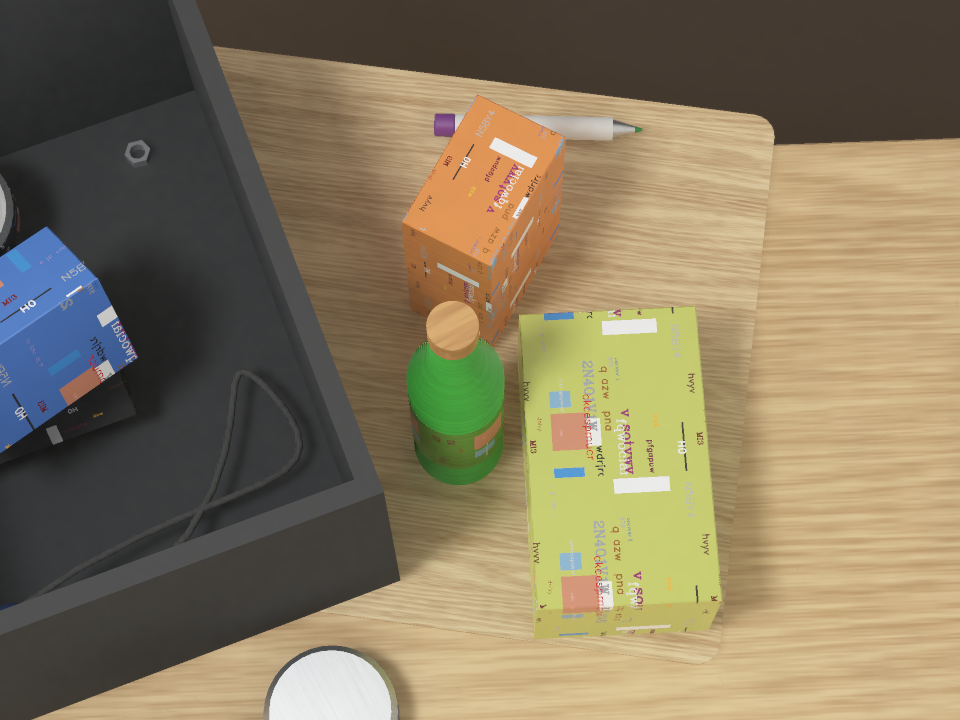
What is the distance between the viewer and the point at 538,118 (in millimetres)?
1460

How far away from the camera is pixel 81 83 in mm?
1416

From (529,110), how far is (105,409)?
37.3cm

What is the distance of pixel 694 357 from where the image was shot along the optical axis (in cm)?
132.2

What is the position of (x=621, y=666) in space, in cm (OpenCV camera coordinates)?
(9.2, 19.9, 135.3)

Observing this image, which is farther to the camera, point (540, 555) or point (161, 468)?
point (161, 468)

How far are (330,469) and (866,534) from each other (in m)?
0.36

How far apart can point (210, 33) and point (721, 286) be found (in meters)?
0.75

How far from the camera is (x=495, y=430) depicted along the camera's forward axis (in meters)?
1.31

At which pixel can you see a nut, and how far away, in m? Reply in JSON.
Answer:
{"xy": [135, 147], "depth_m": 1.464}

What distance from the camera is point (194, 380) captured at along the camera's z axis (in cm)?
141.2

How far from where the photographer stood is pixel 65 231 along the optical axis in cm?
144.8

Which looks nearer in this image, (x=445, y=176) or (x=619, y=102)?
(x=445, y=176)

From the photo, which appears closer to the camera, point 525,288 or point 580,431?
point 580,431

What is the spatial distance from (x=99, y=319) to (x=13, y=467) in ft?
0.60

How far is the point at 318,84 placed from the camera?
148.8 cm

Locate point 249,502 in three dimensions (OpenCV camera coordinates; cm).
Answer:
(-15.4, 9.5, 138.4)

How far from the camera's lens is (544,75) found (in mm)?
2110
